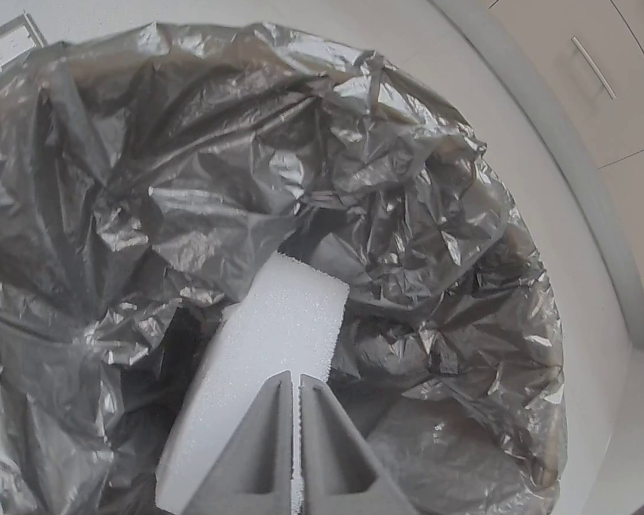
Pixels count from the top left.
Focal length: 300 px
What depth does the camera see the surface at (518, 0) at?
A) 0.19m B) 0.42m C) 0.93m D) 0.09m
B
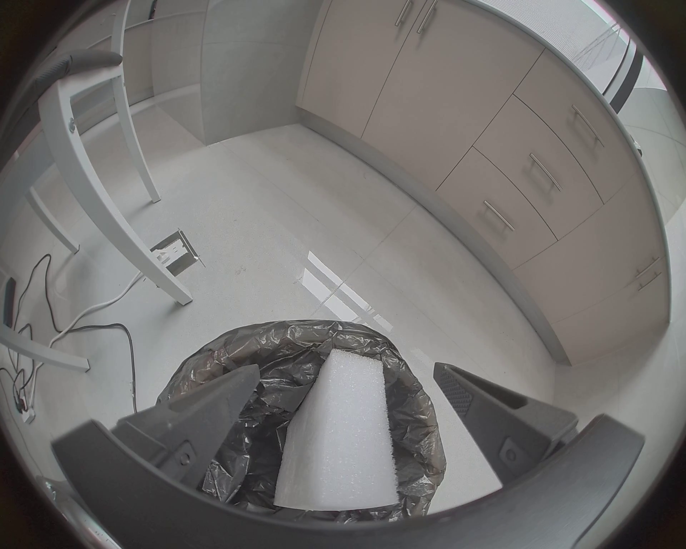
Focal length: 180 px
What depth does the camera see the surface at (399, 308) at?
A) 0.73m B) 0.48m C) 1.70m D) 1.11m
B
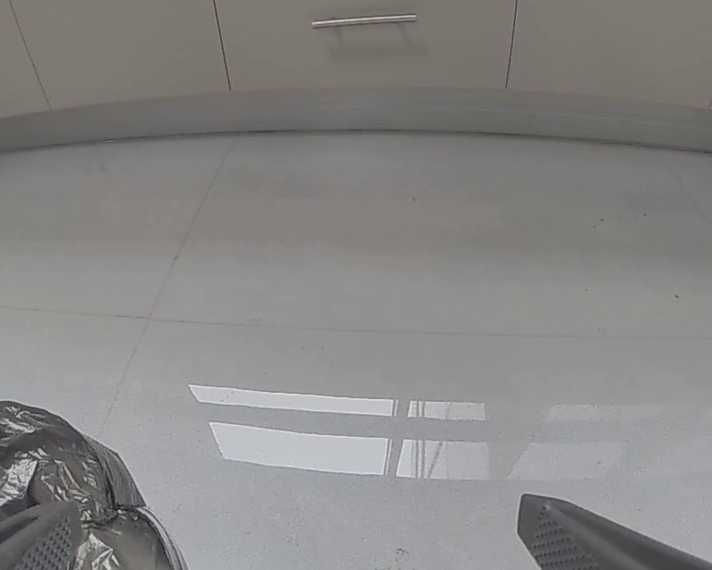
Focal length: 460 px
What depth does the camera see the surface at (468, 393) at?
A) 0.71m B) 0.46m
B
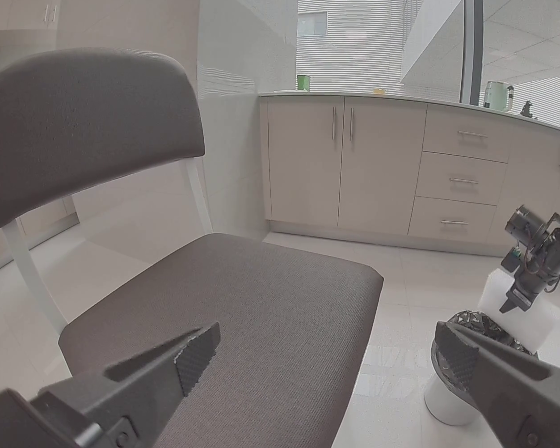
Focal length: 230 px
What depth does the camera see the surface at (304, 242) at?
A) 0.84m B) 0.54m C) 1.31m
C
